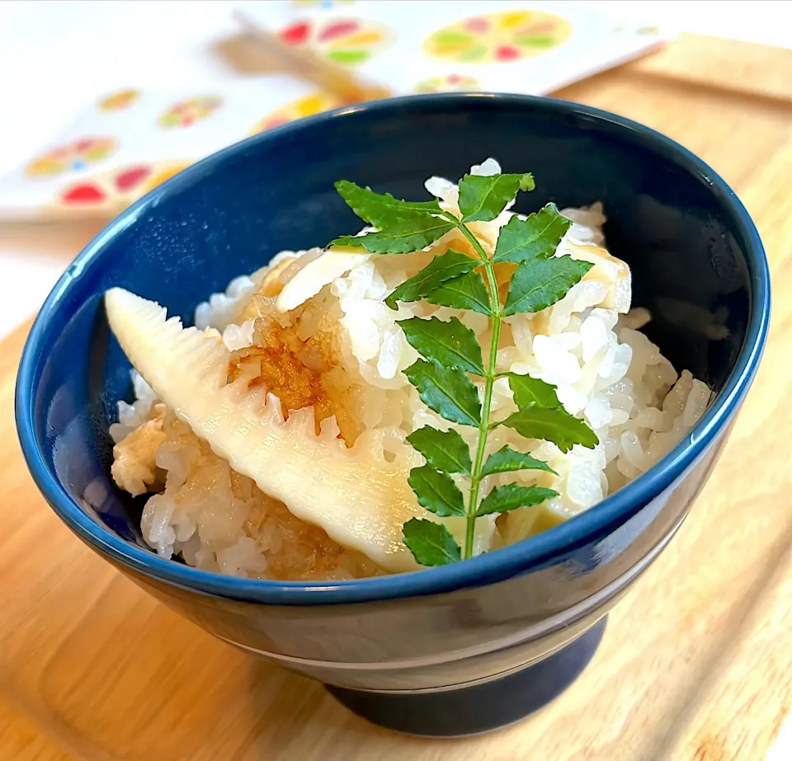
the bowl rim @ x=454, y=571 overall length ... 107 millimeters
real length of the green sansho leaf sprig @ x=465, y=351 ... 58 millimeters
the bowl foot @ x=478, y=697 vs the bowl rim @ x=454, y=571 closest ... the bowl rim
